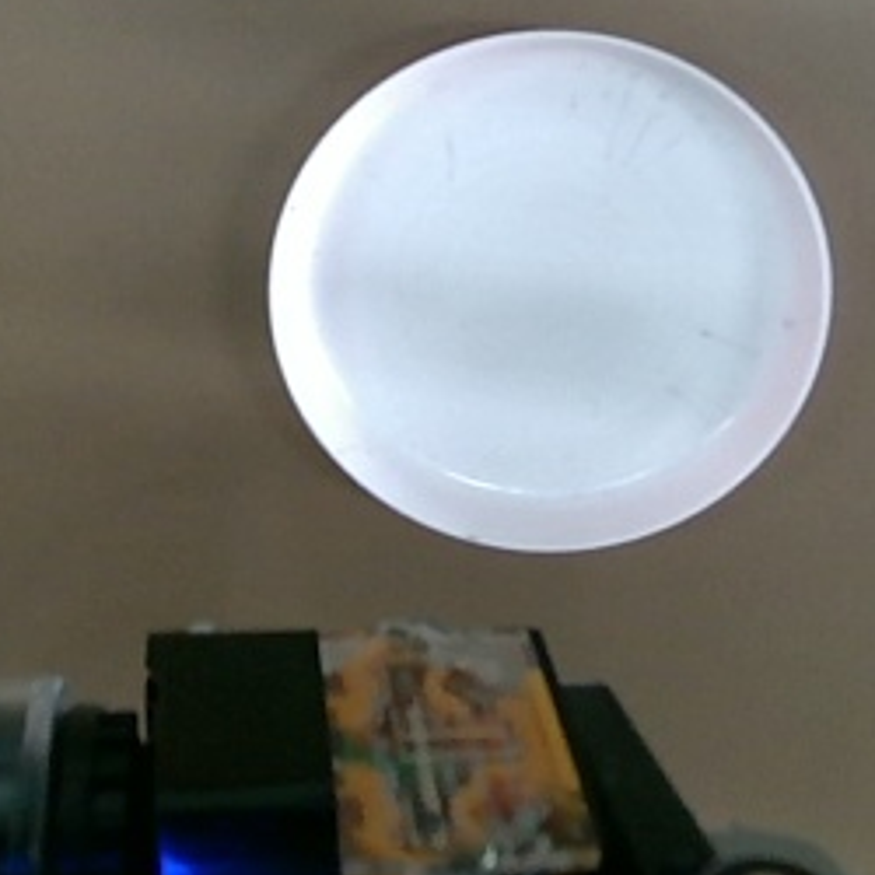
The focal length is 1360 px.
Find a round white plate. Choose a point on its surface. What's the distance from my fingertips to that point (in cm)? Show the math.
Where the fingertips would meet: pixel (262, 734), depth: about 16.4 cm
Round white plate: pixel (558, 271), depth: about 46.5 cm
Ahead = object depth - fingertip depth = 46.5 - 16.4 = 30.1 cm
Right of the fingertips: about 8.1 cm
Down from the fingertips: about -4.9 cm
Total distance = sqrt(ahead^2 + right^2 + down^2) = sqrt(30.1^2 + 8.1^2 + (-4.9)^2) = 31.6 cm
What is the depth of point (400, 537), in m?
0.506
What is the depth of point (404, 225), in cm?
46.5
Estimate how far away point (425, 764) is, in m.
0.129
